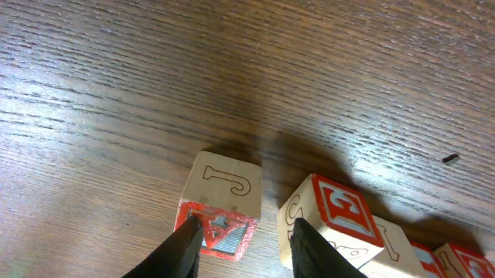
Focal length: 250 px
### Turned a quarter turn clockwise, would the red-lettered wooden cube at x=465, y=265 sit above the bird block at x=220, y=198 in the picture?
no

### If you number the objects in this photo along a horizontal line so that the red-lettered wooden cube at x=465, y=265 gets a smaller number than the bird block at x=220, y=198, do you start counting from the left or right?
right

